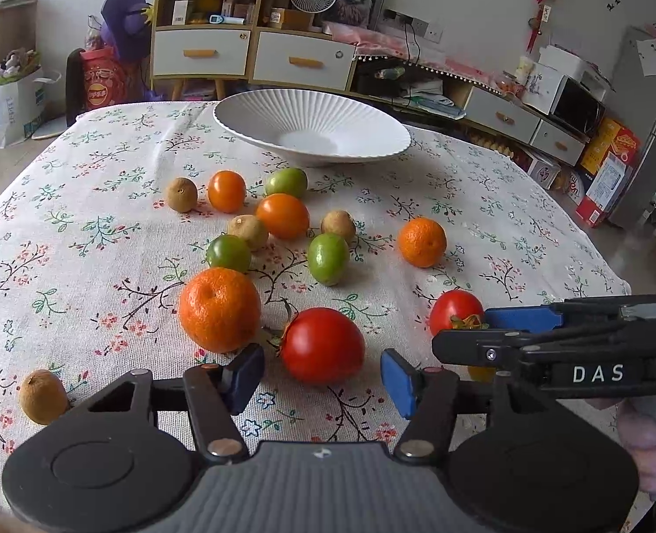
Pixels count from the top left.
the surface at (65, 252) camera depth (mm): 174
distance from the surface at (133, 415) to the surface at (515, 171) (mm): 608
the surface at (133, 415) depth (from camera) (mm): 63
